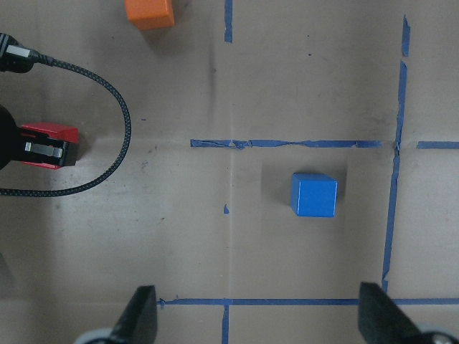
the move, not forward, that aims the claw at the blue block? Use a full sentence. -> Before approaching the blue block, the arm must first move 9 centimetres right and 1 centimetre up.
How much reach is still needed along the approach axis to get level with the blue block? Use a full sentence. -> Projected onto the approach axis, the distance from the fingertips to the blue block comes to 26 centimetres.
